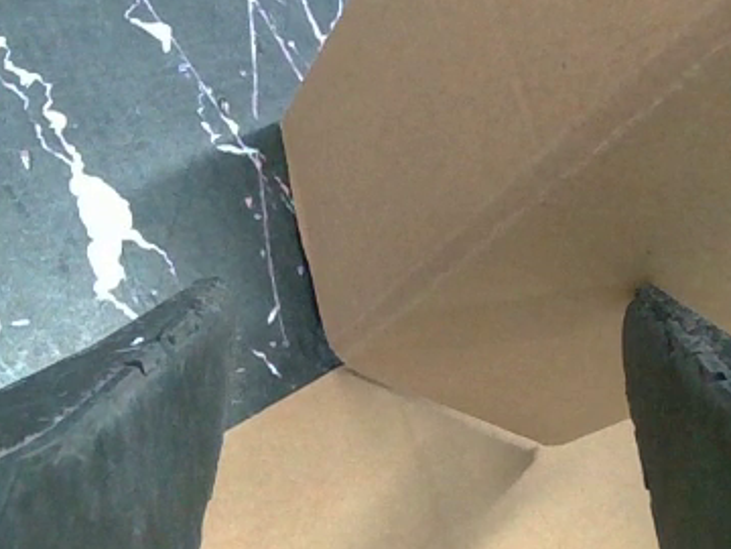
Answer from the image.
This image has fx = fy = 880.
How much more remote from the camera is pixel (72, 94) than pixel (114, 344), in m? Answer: 0.088
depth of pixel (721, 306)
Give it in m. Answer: 0.142
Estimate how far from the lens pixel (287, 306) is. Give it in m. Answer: 0.211
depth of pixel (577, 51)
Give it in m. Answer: 0.115
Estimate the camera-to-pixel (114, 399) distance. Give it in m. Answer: 0.099
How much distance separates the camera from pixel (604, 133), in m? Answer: 0.113
